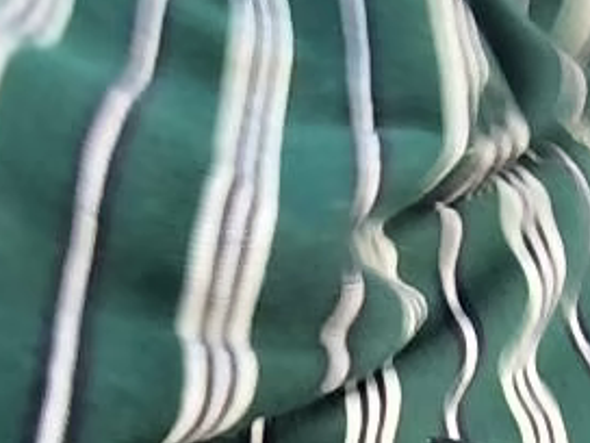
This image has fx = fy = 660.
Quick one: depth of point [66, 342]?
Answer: Roughly 0.087 m from the viewpoint.
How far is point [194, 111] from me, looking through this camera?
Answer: Around 0.110 m.
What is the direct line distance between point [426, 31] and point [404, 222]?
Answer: The distance is about 0.034 m.
